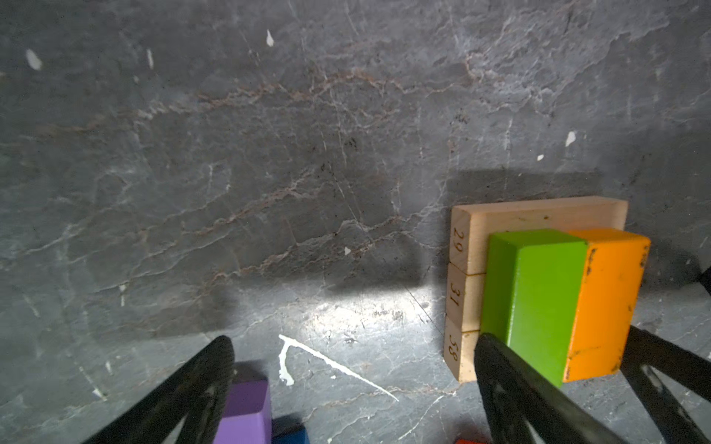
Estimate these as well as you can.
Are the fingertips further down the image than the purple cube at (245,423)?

No.

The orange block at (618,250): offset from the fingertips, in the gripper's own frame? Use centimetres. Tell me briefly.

Shift 10.0cm right, 3.3cm up and 1.5cm forward.

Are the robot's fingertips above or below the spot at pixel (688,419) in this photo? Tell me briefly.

In the photo, the robot's fingertips are above the spot at pixel (688,419).

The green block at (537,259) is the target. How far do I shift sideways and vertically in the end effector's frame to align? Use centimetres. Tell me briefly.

Shift 6.5cm right and 3.4cm up.

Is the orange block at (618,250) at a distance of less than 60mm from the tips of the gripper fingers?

No.

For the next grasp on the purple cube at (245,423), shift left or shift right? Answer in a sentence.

With the gripper as reference, the purple cube at (245,423) sits to the left.

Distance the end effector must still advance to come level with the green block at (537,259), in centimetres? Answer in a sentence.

The fingertips would come level with the green block at (537,259) after a forward move of 0.9cm.

